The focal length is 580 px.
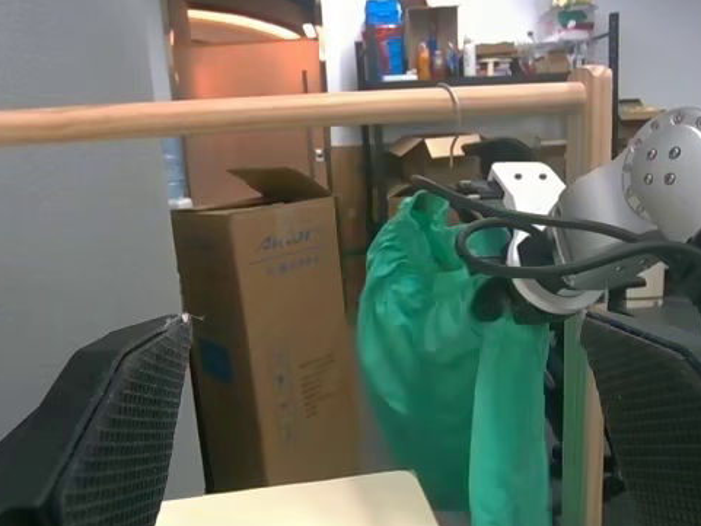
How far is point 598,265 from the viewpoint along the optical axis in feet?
0.93

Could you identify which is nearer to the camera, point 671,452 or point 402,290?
point 671,452

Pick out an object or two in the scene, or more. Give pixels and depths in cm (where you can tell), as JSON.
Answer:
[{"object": "shorts", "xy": [437, 351]}, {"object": "wire hanger", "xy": [455, 92]}, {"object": "wooden rail", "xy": [226, 115], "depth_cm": 45.8}]

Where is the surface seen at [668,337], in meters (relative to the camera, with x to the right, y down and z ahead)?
(0.046, 0.011, 0.083)

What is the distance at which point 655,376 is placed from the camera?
81 millimetres

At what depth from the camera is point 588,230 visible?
0.982ft

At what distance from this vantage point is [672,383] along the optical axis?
7.7cm

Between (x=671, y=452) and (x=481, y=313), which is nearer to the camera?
(x=671, y=452)

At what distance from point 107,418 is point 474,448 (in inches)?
14.92

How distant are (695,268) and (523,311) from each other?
0.12 meters

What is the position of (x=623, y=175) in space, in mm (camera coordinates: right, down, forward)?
(140, -45, 298)

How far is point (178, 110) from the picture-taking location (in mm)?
455

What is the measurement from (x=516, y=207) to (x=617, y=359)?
0.29 metres

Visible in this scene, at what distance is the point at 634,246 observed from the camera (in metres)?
0.27

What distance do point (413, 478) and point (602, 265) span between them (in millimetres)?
246

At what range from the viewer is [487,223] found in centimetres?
34.2

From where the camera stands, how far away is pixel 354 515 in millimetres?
402
